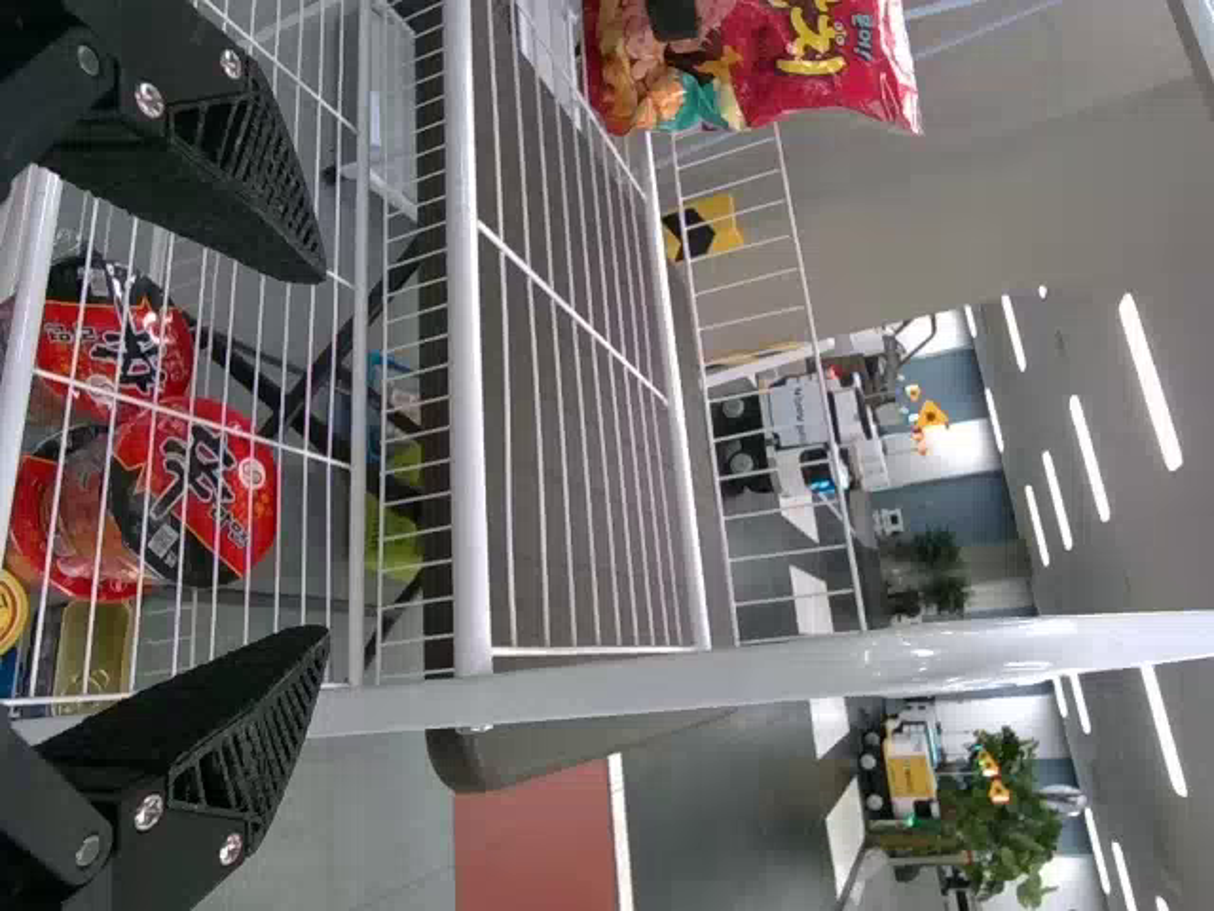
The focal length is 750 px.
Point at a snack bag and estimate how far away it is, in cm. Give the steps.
Location: (778, 57)
Opposite edges: (589, 67), (911, 65)
Span in pixels = √((911 - 589)² + (67 - 65)²) = 322 px
Real span ≈ 22.0 cm
Distance = focal length × real span / span in pixels = 750 × 22.0 / 322 = 51.2 cm
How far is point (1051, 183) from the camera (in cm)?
162.3
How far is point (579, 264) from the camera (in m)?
0.41
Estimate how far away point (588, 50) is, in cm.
48.6
